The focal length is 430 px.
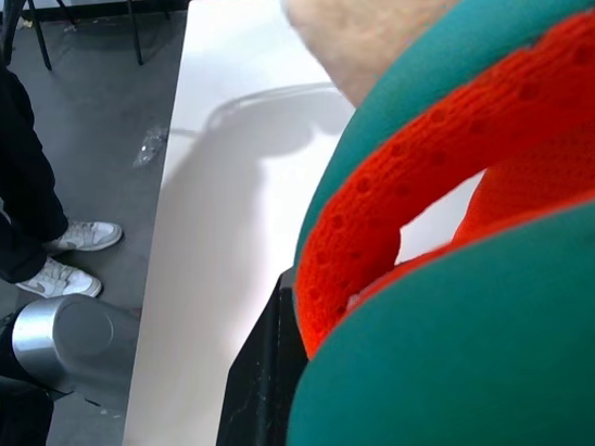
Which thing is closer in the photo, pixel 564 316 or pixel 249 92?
pixel 564 316

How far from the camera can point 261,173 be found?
37.0cm

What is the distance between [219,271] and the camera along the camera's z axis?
0.305 meters

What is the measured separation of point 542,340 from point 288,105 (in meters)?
0.411

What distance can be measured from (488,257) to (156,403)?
0.256 metres

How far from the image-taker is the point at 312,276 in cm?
6.2

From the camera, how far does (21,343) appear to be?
28.9 cm

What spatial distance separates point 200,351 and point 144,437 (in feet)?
0.188

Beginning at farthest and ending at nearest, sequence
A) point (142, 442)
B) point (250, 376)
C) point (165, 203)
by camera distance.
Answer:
1. point (165, 203)
2. point (142, 442)
3. point (250, 376)

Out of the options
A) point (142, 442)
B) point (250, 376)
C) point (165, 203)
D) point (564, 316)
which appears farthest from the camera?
point (165, 203)

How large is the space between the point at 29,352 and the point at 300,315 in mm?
294

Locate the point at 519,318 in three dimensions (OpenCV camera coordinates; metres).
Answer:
(0.024, 0.010, 0.045)

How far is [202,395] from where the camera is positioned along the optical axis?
252mm

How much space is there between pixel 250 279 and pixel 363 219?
24.8cm

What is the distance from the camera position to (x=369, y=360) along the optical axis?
2.06 inches

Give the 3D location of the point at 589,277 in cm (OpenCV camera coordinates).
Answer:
(3.0, 0.6, 4.4)

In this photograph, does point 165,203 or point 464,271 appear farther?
point 165,203

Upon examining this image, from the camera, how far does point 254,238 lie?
323 millimetres

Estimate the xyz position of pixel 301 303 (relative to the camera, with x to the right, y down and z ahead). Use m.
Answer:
(0.001, 0.012, 0.065)

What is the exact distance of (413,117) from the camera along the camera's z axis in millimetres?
55

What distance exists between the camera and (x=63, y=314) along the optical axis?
0.961 feet

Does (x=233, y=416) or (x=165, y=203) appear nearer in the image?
(x=233, y=416)

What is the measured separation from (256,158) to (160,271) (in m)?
0.133
